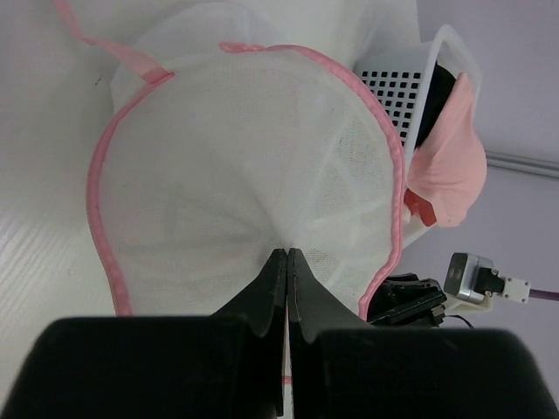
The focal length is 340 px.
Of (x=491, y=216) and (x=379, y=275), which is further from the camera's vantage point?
(x=491, y=216)

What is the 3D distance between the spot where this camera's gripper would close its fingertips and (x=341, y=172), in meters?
0.05

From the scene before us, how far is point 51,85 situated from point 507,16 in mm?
621

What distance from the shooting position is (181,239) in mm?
151

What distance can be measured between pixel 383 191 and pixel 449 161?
1.001 feet

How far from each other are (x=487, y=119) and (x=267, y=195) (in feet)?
2.53

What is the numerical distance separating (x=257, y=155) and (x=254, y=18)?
18.1cm

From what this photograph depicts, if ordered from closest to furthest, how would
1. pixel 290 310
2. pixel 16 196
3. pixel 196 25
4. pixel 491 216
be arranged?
pixel 290 310 → pixel 16 196 → pixel 196 25 → pixel 491 216

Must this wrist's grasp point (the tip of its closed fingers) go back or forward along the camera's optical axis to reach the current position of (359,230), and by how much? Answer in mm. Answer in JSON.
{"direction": "forward", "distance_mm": 22}

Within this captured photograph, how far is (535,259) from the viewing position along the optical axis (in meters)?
0.74

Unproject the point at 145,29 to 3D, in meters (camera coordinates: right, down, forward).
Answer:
(-0.085, -0.111, 0.207)

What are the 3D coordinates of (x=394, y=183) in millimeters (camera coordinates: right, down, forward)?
(56, -13, 173)

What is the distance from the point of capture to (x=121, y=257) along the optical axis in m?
0.15

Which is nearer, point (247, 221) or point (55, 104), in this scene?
point (247, 221)

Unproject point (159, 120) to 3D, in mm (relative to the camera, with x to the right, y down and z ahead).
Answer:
(-56, -40, 151)

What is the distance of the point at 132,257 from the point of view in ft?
0.50

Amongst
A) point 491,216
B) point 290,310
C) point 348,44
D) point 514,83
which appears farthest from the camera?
point 491,216

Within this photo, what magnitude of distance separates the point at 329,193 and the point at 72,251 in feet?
0.54

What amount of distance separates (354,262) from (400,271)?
2.413 ft

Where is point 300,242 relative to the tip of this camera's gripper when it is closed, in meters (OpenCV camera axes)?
(0.007, -0.004, 0.006)

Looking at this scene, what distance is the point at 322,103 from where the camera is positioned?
15.4cm

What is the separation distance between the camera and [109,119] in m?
0.20

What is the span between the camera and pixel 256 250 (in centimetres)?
15.1

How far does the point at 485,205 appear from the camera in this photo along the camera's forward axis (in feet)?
2.71

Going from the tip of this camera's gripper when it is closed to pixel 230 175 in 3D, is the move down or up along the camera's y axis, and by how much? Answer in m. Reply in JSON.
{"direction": "up", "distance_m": 0.034}

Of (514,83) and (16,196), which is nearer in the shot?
(16,196)

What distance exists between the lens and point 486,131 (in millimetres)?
782
